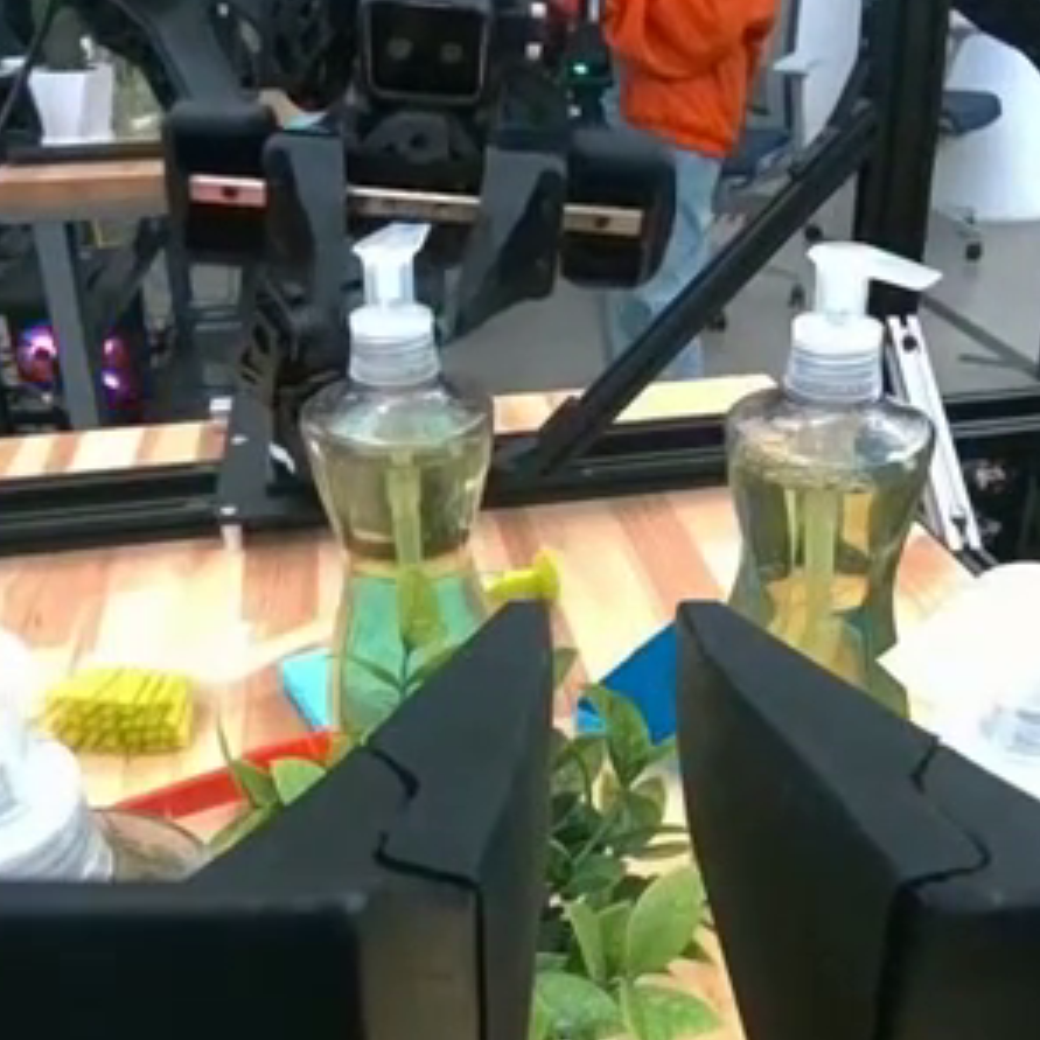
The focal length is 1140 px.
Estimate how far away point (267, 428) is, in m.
0.76
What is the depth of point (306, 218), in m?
0.40
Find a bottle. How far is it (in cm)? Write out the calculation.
Position in the image: (831, 446)
Endpoints: (729, 462), (924, 482)
Apparent size = √((924 − 729)² + (482 − 462)²) = 196 px
Actual size ≈ 6.0 cm
Distance from the camera = focal length × actual size / apparent size = 1140 × 6.0 / 196 = 34.9 cm
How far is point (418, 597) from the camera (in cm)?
38.1
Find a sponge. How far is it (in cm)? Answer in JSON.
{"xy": [113, 712], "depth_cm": 52.2}
